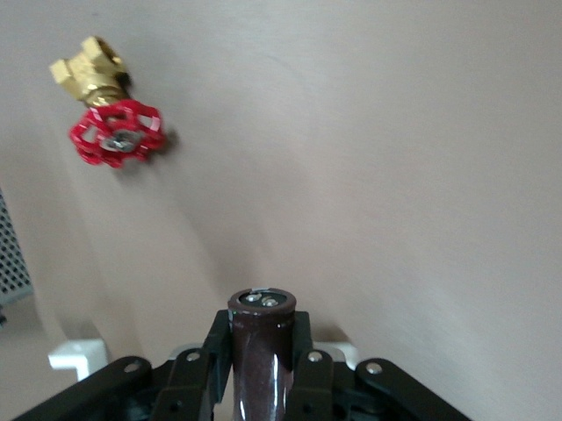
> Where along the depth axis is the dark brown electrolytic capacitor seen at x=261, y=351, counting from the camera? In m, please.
0.133
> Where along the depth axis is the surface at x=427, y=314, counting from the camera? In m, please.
0.220
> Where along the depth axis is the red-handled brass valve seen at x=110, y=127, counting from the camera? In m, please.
0.181
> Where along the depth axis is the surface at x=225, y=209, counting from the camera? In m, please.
0.225
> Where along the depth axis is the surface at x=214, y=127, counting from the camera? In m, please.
0.220
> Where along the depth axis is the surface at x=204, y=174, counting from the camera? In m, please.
0.224
